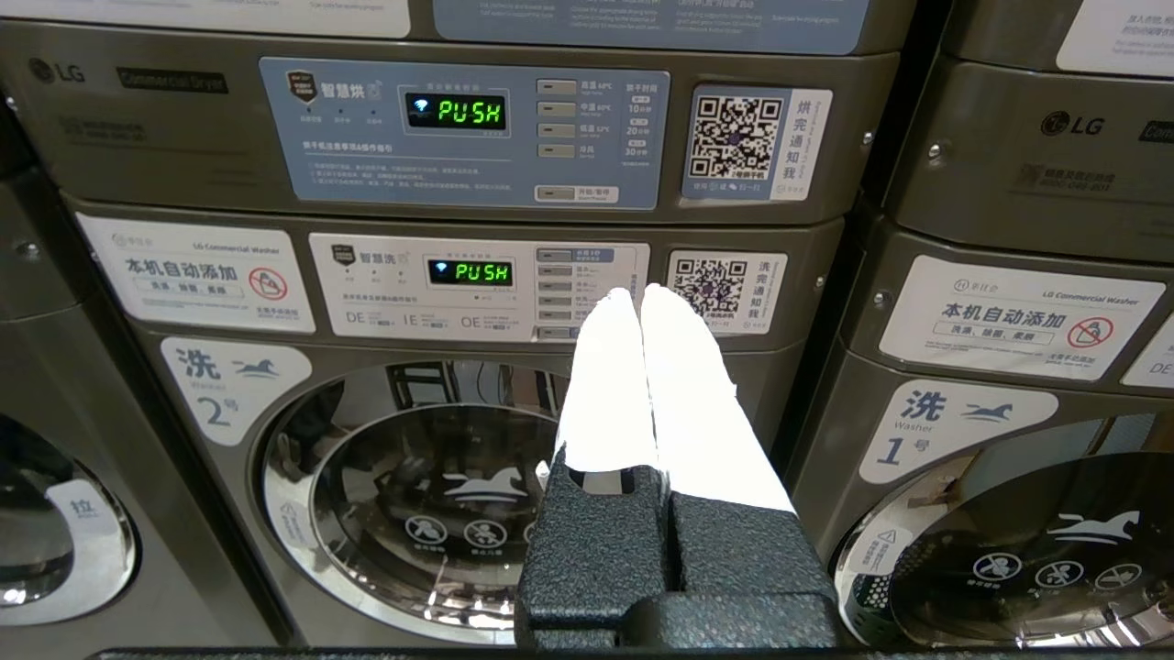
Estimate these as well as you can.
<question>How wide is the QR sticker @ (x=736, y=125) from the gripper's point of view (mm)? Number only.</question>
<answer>63</answer>
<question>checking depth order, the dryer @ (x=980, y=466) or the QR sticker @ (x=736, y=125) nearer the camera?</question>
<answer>QR sticker</answer>
